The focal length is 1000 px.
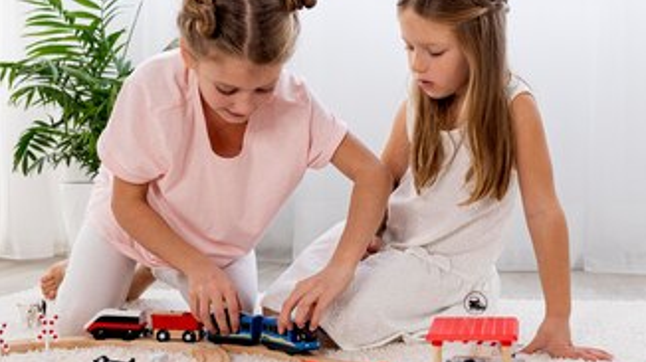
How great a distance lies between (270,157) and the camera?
1.80 metres

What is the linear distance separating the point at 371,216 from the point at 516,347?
338 millimetres

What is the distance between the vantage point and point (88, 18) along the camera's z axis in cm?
301

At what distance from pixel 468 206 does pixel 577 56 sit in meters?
1.25

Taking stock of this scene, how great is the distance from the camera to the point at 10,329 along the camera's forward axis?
2.01 meters

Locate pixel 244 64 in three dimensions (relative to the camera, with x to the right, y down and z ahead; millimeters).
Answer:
(-117, -176, 1507)

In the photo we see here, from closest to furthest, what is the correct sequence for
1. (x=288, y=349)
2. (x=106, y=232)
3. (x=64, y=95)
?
(x=288, y=349) → (x=106, y=232) → (x=64, y=95)

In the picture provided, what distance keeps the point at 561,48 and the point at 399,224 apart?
124 centimetres

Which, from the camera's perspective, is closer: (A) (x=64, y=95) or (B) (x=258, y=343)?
(B) (x=258, y=343)

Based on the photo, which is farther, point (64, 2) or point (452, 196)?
point (64, 2)

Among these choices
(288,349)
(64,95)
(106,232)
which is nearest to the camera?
(288,349)

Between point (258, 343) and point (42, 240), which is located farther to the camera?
point (42, 240)

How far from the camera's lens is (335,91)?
3.08 m

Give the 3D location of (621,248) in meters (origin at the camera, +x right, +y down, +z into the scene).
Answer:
(0.86, 0.20, 2.84)

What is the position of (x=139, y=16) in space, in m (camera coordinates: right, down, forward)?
(-0.59, -0.53, 3.25)

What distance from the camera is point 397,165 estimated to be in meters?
1.99

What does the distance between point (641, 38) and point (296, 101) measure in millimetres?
1479

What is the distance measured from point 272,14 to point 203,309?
500 millimetres

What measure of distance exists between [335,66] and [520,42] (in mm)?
569

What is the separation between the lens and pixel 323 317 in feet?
5.74

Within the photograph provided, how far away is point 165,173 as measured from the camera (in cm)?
179

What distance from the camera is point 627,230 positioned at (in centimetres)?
285

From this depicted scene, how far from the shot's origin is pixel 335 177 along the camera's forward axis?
3071 mm
